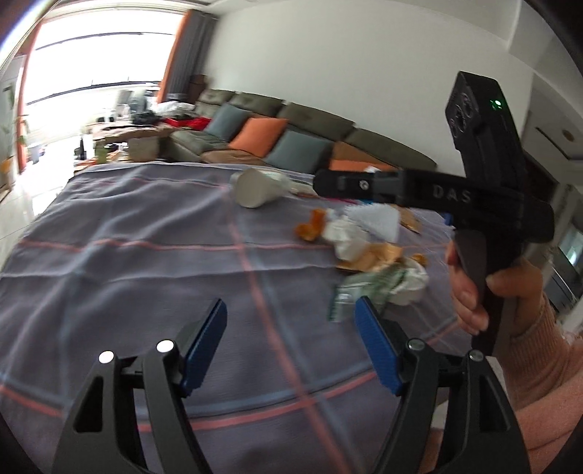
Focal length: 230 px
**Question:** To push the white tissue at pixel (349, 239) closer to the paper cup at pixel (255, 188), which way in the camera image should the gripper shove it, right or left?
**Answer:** Left.

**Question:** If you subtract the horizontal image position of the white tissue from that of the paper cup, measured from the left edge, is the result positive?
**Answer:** No.

